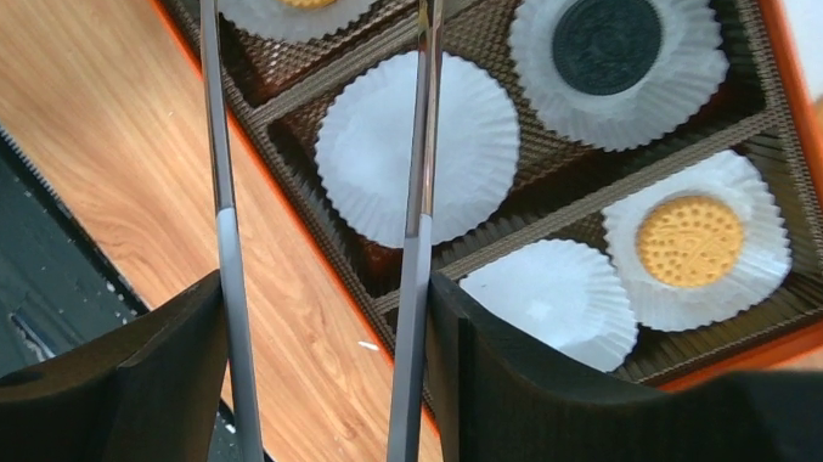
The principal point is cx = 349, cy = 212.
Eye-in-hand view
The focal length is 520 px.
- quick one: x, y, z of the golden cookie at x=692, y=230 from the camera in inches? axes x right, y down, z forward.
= (6.8, 0.4, 10.3)
